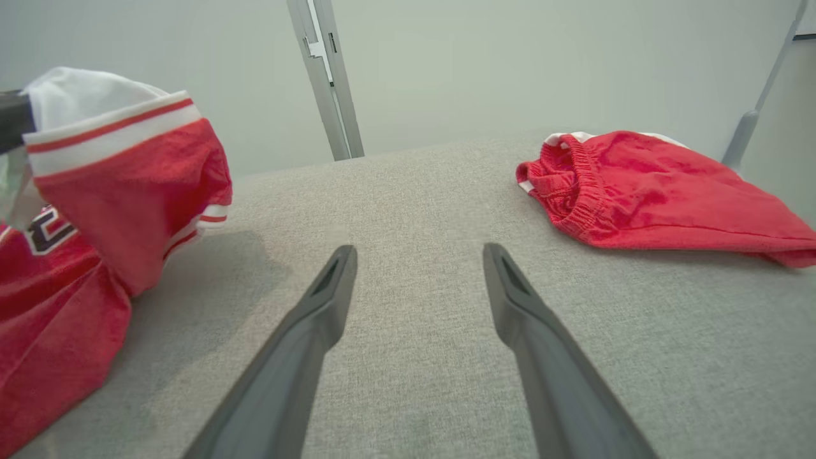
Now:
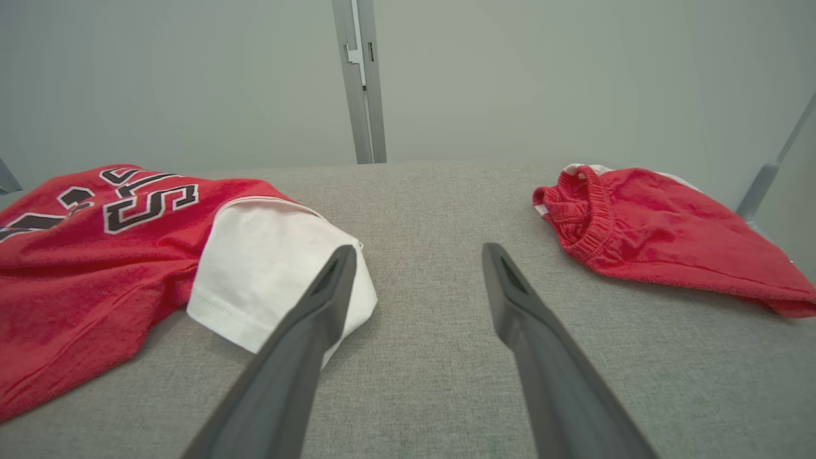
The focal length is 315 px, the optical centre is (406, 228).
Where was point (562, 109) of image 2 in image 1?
[537, 81]
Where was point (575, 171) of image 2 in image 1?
[558, 141]
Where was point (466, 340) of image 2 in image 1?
[461, 336]
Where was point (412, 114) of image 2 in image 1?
[384, 103]
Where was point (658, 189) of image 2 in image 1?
[644, 150]
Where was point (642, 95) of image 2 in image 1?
[616, 57]
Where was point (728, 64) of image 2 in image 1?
[698, 16]
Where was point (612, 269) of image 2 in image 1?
[607, 240]
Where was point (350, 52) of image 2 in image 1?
[311, 45]
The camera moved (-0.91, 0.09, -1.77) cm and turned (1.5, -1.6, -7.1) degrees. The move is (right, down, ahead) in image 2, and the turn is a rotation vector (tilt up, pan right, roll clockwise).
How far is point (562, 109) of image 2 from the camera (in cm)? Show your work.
Match in image 1: (537, 81)
Lens distortion: small
With the camera's turn undone = (537, 81) rotated by (-1.5, 1.6, 7.1) degrees = (563, 107)
Disparity in y = 107 − 109 = -2 px, too small to triangulate
Depth ≈ 69.2 cm
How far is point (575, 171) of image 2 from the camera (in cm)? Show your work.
Match in image 1: (558, 141)
Lens distortion: small
With the camera's turn undone = (558, 141) rotated by (-1.5, 1.6, 7.1) degrees = (577, 169)
Disparity in x = 577 − 575 = 2 px, too small to triangulate
Depth ≈ 31.7 cm
